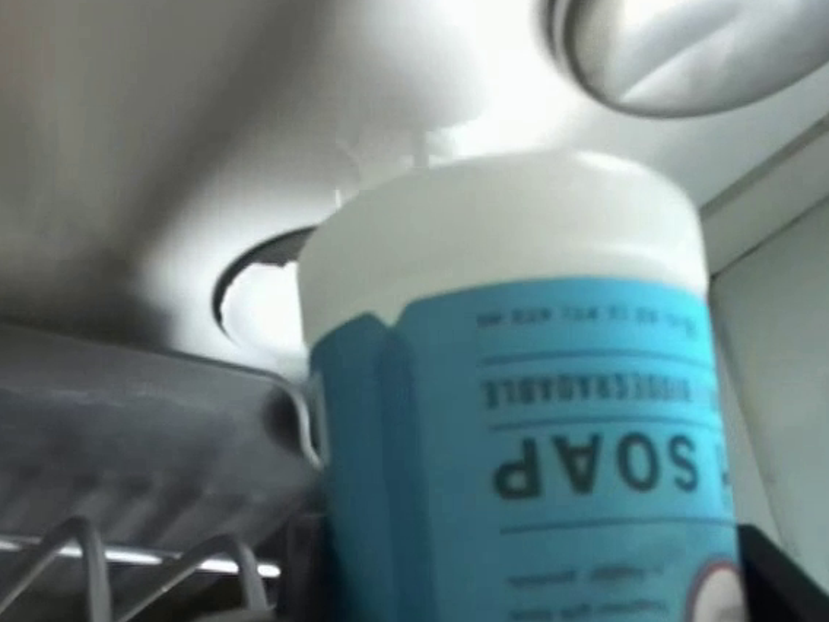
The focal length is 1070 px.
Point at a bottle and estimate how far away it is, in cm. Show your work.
Position in the image: (504, 278)
Edges: (329, 517), (727, 474)
Size in pixels = √((727 - 329)² + (517 - 474)²) = 400 px
Actual size ≈ 5.3 cm
Distance from the camera = focal length · actual size / size in pixels = 1070 · 5.3 / 400 = 14.2 cm
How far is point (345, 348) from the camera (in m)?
0.150
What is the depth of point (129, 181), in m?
0.186
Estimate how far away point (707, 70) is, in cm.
16.9
